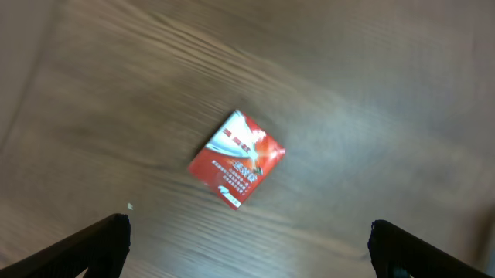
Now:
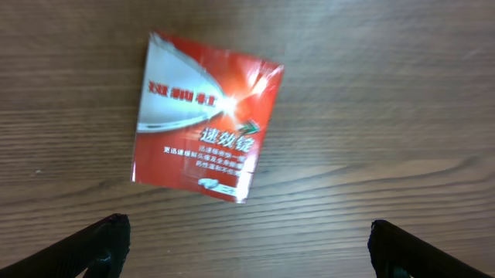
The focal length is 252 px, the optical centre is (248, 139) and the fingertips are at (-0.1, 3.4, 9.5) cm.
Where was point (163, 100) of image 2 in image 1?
[226, 138]
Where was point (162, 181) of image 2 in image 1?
[202, 177]
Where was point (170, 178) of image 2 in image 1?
[206, 178]
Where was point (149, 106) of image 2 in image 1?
[218, 138]
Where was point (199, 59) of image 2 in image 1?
[252, 130]
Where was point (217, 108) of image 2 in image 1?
[248, 154]
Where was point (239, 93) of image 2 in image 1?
[261, 152]
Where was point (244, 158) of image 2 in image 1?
[248, 185]
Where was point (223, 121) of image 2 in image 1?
[247, 161]
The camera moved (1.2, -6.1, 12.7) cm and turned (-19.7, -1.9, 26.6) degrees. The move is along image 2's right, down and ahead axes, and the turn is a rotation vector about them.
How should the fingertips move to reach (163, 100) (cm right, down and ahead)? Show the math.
Same point in image 1: (226, 138)
Lens distortion: small
Without the rotation = (226, 138) rotated by (19.7, 1.9, -26.6) degrees = (215, 60)
Disparity in x = 215 - 163 = 52 px
Pixels from centre = 215 - 248 = -33 px
Depth = (focal length * move right - pixels from centre * move ahead) / disparity = (252 * 1.2 - (-33) * 12.7) / 52 = (302.4 - (-419.1)) / 52 = 721.5 / 52 = 13.9 cm
Right of the camera = (x - centre x) * depth / focal length = (163 - 248) * 13.9 / 252 = -4.7 cm
Down from the camera = (y - centre y) * depth / focal length = (100 - 139) * 13.9 / 252 = -2.2 cm
Offset = (right, down, depth) - fingertips = (-4.7, -2.2, 13.9) - (-0.1, 3.4, 9.5) = (-4.6, -5.6, 4.4) cm
Between the fingers? no
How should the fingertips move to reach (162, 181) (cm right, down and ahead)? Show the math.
Same point in image 1: (202, 177)
Lens distortion: small
Without the rotation = (202, 177) rotated by (19.7, 1.9, -26.6) degrees = (212, 107)
Disparity in y = 107 - 181 = -74 px
Pixels from centre = 107 - 139 = -32 px
Depth = (focal length * move down - pixels from centre * move ahead) / disparity = (252 * (-6.1) - (-32) * 12.7) / (-74) = (-1537.2 - (-406.4)) / (-74) = -1130.8 / (-74) = 15.3 cm
Right of the camera = (x - centre x) * depth / focal length = (162 - 248) * 15.3 / 252 = -5.2 cm
Down from the camera = (y - centre y) * depth / focal length = (181 - 139) * 15.3 / 252 = 2.6 cm
Offset = (right, down, depth) - fingertips = (-5.2, 2.6, 15.3) - (-0.1, 3.4, 9.5) = (-5.1, -0.8, 5.8) cm
Between the fingers? no
